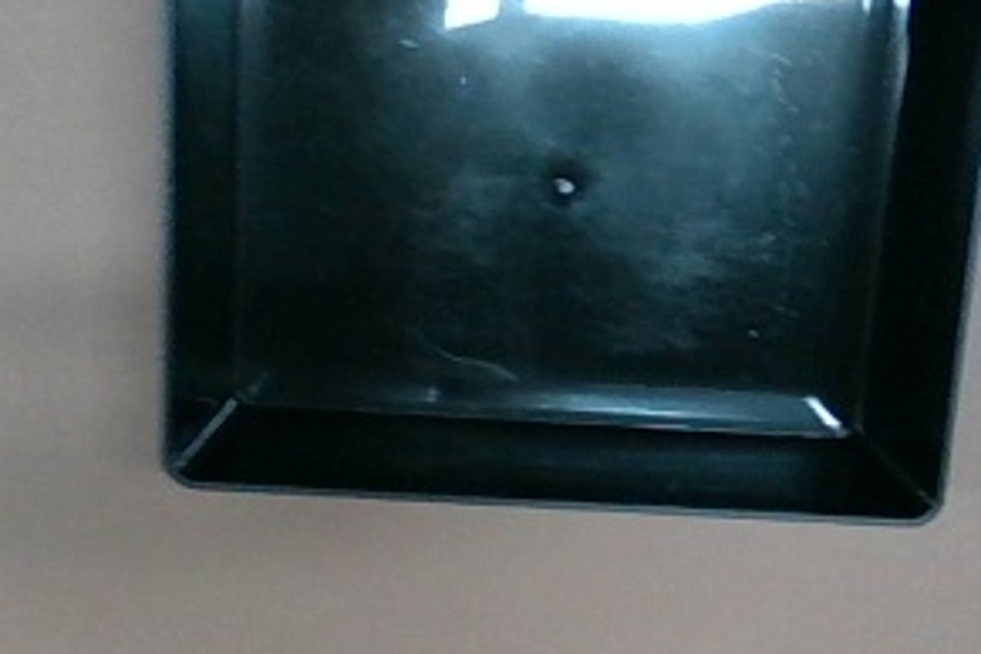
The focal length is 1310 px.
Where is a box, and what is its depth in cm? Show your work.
Location: (541, 456)
Edge pixels: (167, 175), (975, 222)
Size in pixels = sqrt((975 - 167)^2 + (222 - 175)^2) = 809 px
Physical size ≈ 33.5 cm
Distance = focal length * physical size / size in pixels = 1310 * 33.5 / 809 = 54.2 cm
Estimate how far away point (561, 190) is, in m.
0.609
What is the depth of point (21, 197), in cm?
60.9
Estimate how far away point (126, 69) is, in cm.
59.6
